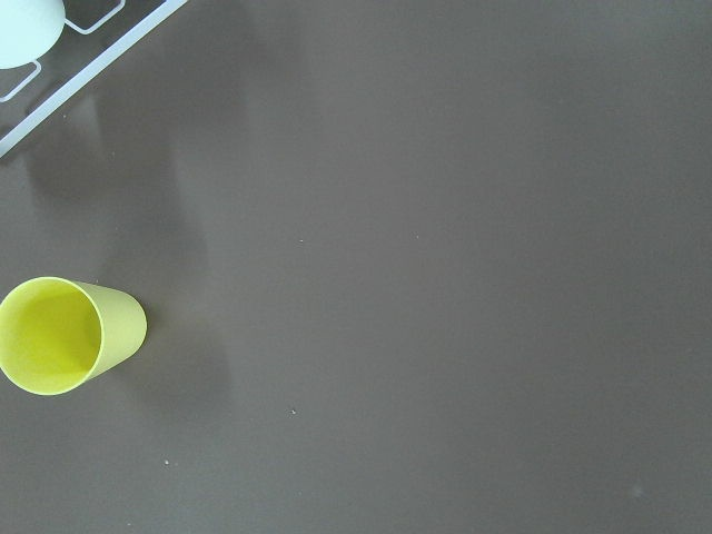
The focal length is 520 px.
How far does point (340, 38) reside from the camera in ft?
1.339

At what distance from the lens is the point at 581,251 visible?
15.46 inches

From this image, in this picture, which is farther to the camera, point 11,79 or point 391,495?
point 11,79

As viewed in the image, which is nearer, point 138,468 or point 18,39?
point 18,39

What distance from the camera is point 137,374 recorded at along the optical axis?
16.20 inches

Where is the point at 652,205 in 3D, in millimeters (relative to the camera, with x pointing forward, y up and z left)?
(390, 49, -224)

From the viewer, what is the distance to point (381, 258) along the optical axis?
40.2 centimetres

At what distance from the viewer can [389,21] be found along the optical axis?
1.332 ft

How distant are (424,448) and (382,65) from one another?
0.299 metres

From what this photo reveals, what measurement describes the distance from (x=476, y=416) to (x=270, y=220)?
219 millimetres

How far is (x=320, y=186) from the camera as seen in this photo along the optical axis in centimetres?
40.6

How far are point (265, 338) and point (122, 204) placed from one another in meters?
0.158

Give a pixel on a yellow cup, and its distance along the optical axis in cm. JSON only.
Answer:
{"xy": [56, 335], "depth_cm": 38.5}

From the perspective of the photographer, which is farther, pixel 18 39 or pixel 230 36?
pixel 230 36

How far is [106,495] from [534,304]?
36.8 centimetres

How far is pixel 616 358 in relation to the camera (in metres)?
0.389

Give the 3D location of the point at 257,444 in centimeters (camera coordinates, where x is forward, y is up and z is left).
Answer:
(40.4, -13.6, 7.7)

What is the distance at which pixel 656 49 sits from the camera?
393 millimetres
